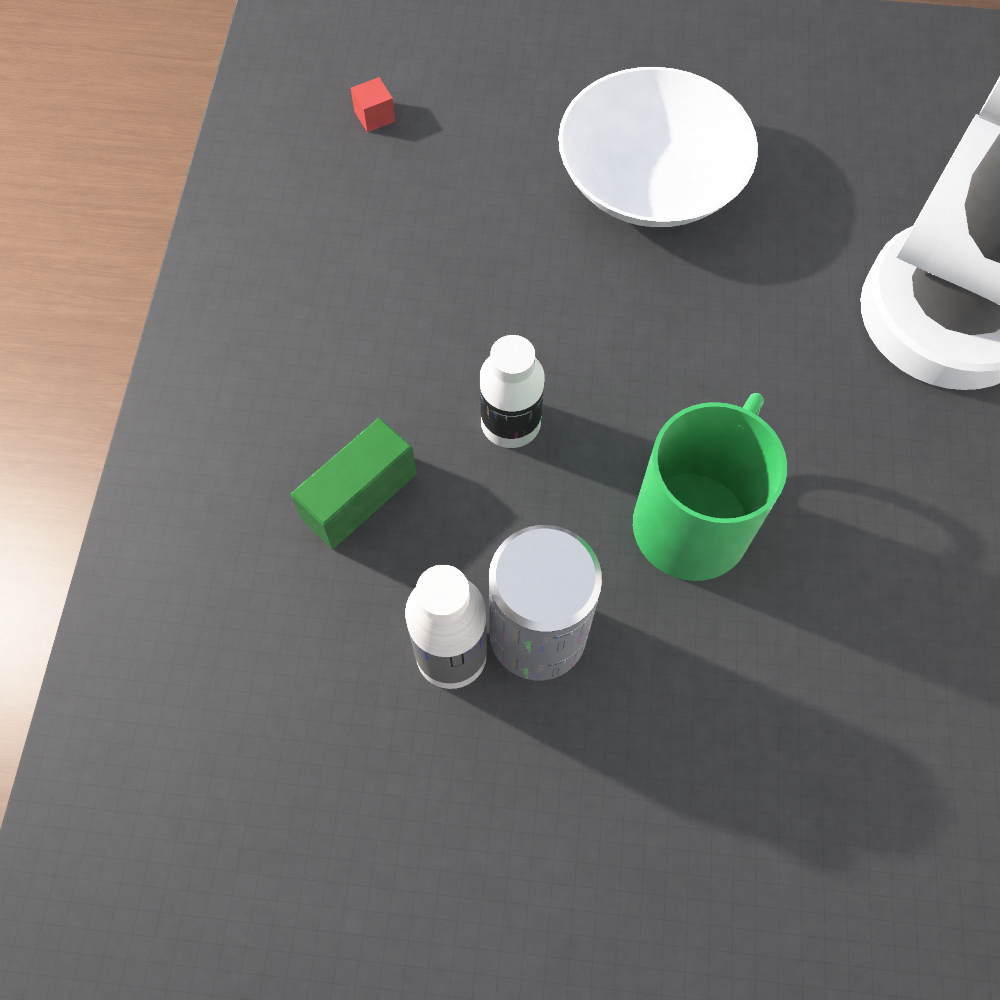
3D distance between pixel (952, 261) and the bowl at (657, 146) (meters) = 0.285
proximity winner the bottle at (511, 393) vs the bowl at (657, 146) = bottle
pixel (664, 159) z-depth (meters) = 0.886
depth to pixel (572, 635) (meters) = 0.624
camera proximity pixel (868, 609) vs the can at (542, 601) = can at (542, 601)
